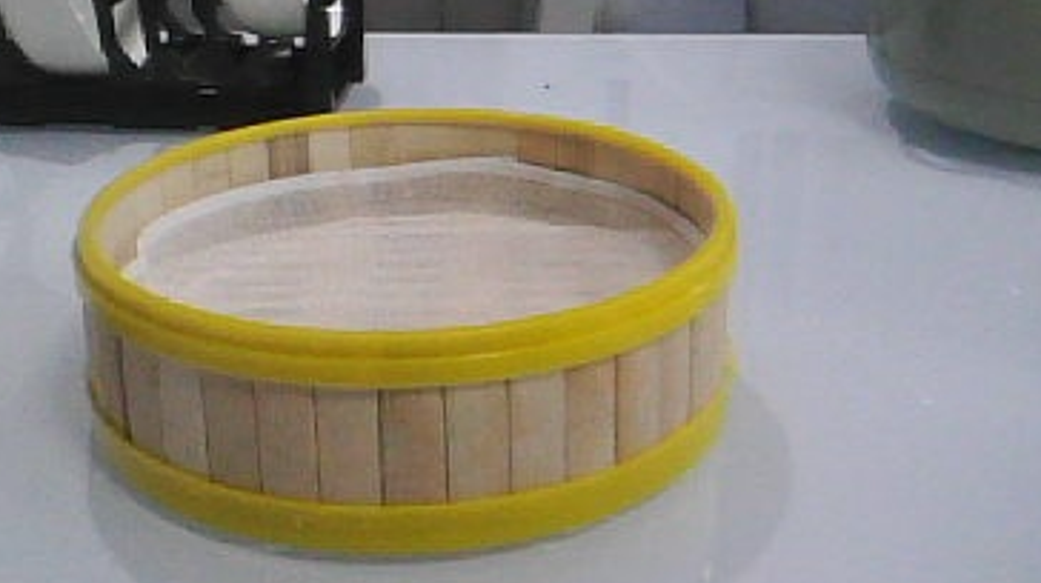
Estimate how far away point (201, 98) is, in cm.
75.6
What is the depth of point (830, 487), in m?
0.44
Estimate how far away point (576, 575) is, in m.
0.40
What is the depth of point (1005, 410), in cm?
48.7
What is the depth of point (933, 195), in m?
0.68
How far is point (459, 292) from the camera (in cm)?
50.0
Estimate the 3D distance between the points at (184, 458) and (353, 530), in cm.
5.6
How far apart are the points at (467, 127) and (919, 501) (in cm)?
24.0
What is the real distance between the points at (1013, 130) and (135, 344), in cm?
46.0
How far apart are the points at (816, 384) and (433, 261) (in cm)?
14.8
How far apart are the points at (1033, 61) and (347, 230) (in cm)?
34.3
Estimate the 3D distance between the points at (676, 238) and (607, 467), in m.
0.13
